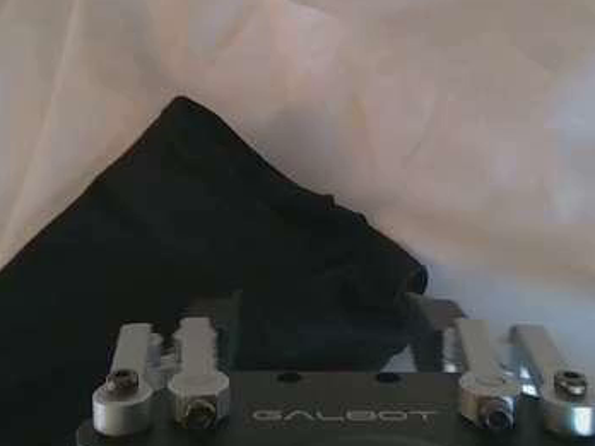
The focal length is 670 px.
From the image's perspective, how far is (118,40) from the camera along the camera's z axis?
35.2 cm

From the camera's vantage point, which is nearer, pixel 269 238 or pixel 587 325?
pixel 587 325

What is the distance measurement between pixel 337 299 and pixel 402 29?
0.402ft

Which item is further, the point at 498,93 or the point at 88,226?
the point at 88,226

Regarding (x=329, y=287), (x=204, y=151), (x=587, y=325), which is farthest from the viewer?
(x=204, y=151)

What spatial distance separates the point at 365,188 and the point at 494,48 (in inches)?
3.05

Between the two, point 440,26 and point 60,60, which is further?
point 60,60

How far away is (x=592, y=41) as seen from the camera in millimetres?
251

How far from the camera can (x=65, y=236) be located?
303 millimetres

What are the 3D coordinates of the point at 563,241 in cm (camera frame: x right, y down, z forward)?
(9.2, 0.6, 23.5)

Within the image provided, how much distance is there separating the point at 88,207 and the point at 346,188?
0.391ft

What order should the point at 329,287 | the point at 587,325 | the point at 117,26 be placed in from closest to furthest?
the point at 587,325 < the point at 329,287 < the point at 117,26

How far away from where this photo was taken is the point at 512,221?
0.24 m

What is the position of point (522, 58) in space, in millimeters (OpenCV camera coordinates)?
(89, -65, 261)

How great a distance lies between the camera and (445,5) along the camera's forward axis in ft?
0.93

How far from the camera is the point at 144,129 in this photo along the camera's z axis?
0.32m

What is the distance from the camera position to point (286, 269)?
0.863 feet

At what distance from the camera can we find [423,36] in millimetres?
282

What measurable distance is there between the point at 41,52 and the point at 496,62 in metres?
0.25

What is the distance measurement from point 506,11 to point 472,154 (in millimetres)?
65

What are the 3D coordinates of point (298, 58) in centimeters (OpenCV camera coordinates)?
(0.0, -7.6, 30.5)

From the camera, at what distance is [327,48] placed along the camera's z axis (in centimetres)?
30.0

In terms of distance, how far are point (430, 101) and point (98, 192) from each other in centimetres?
15.4
